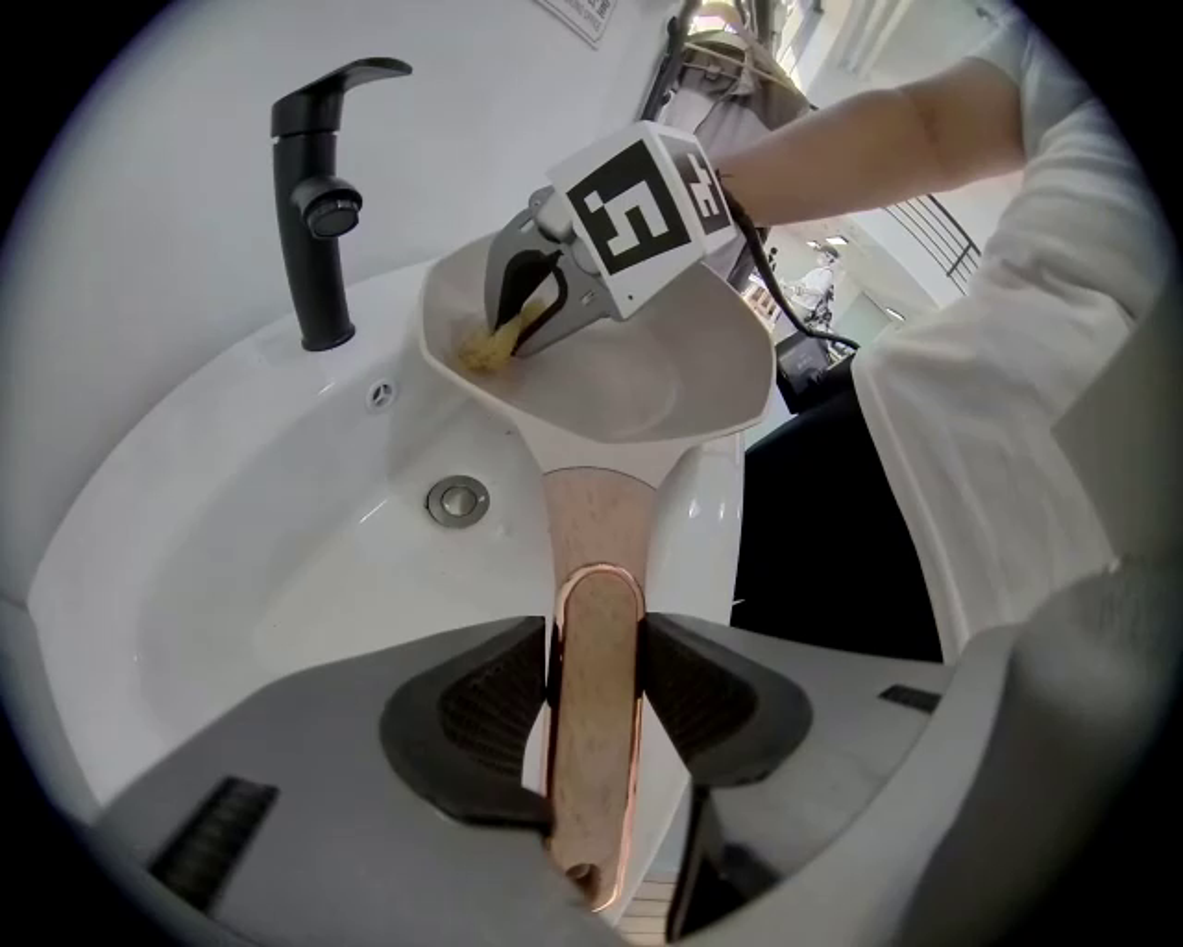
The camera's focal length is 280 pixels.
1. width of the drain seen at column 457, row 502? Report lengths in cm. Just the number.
5.3
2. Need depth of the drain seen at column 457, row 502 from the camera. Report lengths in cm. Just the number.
25.0
